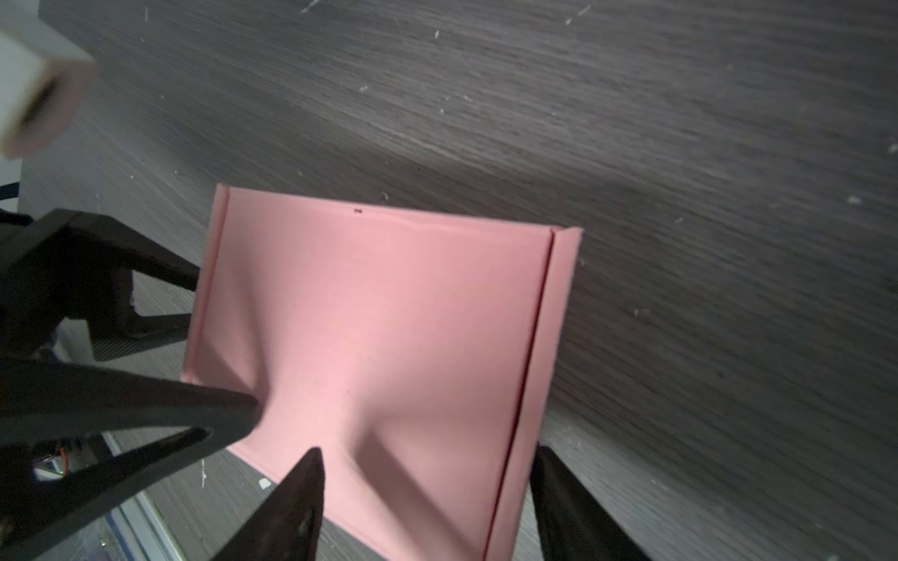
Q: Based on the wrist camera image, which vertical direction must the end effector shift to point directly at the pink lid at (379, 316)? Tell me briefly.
Up from the camera's view.
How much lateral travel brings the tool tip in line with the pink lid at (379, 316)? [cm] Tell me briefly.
Just about 1.5 cm to the left.
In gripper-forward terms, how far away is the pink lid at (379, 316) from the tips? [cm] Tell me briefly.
About 2.7 cm.
